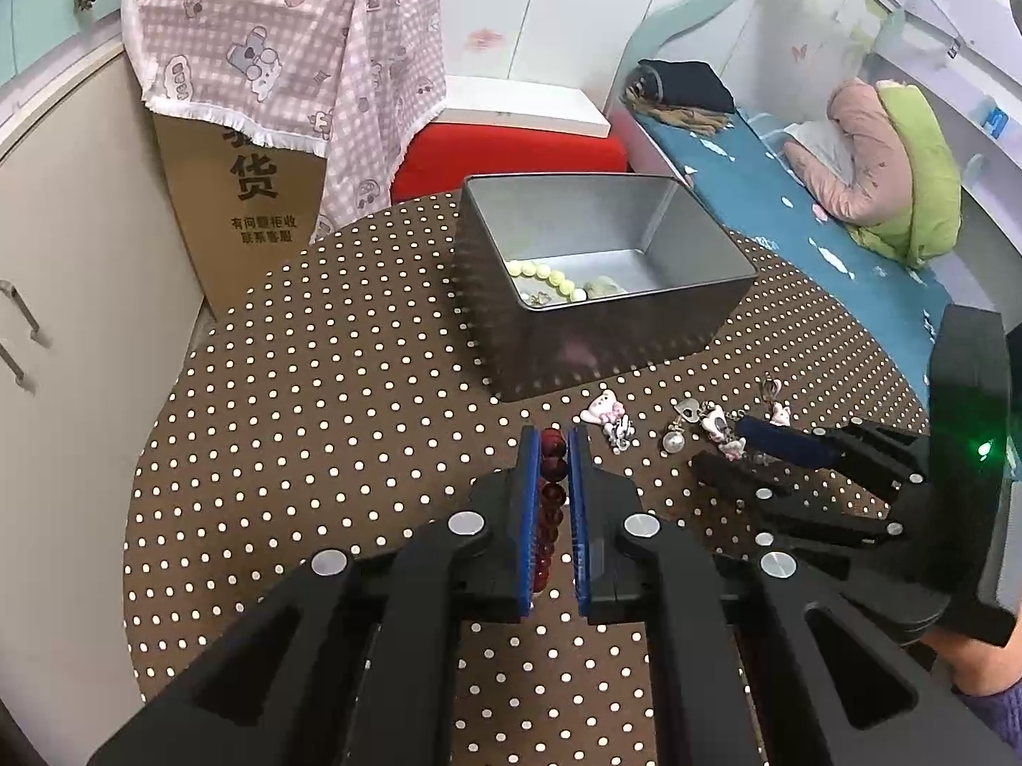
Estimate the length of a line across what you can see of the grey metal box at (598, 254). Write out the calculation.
True size ≈ 11.6 cm
Edges: (577, 173), (628, 371)
Apparent size = √((628 − 577)² + (371 − 173)²) = 204 px
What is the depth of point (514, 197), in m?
0.236
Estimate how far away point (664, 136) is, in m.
1.236
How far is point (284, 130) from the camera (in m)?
0.543
